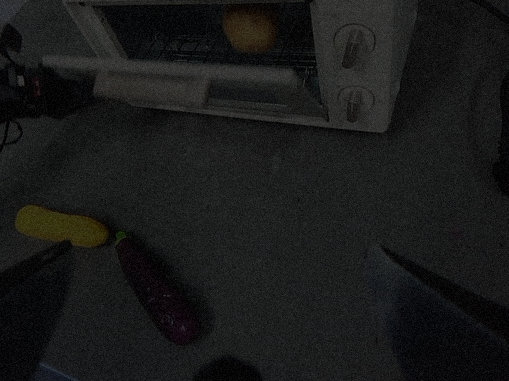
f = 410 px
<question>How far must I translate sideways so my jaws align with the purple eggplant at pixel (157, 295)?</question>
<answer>left by 6.3 centimeters</answer>
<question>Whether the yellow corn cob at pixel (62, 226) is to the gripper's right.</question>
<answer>no</answer>
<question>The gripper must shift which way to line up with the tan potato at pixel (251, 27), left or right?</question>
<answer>right</answer>
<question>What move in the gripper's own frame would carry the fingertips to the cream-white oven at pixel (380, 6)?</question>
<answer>right by 13.1 centimeters, up by 7.4 centimeters and forward by 25.4 centimeters</answer>
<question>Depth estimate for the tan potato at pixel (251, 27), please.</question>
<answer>roughly 42.0 centimeters</answer>
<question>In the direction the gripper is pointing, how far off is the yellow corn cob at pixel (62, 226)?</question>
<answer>roughly 32.7 centimeters</answer>
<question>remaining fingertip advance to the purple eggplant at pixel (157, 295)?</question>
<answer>roughly 22.3 centimeters</answer>
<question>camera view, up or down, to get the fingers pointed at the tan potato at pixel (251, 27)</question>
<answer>up</answer>
